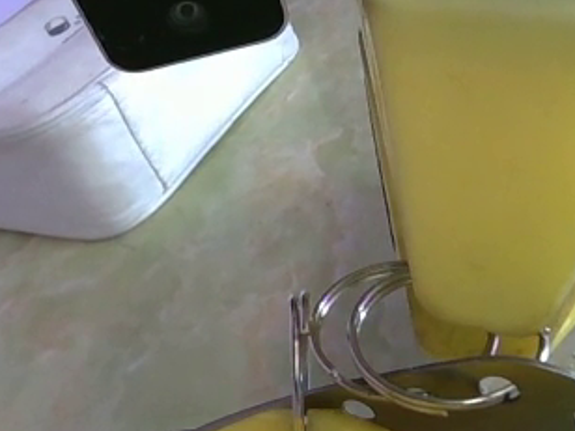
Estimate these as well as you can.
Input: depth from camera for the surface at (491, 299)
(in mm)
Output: 82 mm
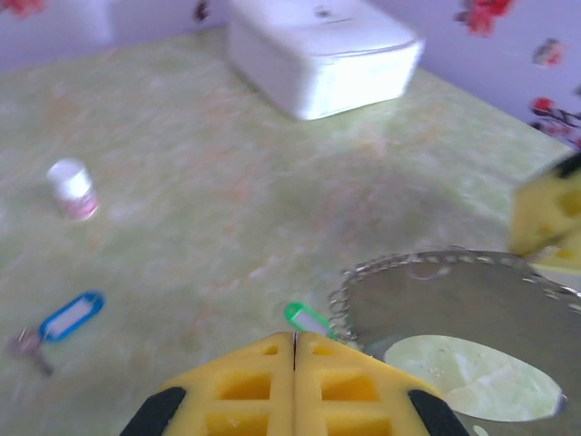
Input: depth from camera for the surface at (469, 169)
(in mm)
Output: 501 mm
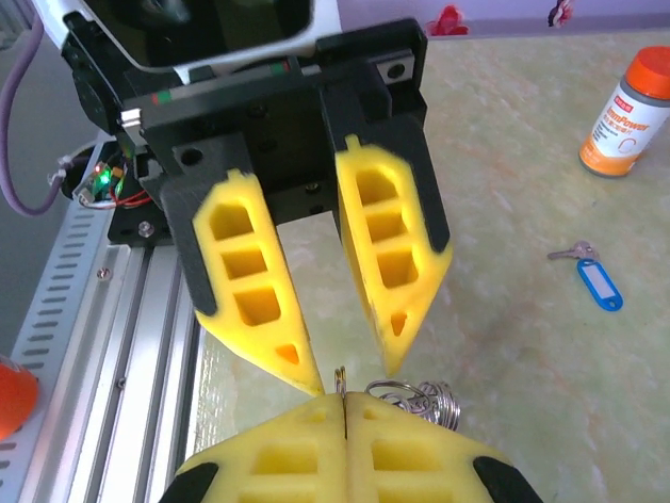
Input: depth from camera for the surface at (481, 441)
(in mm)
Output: 271 mm
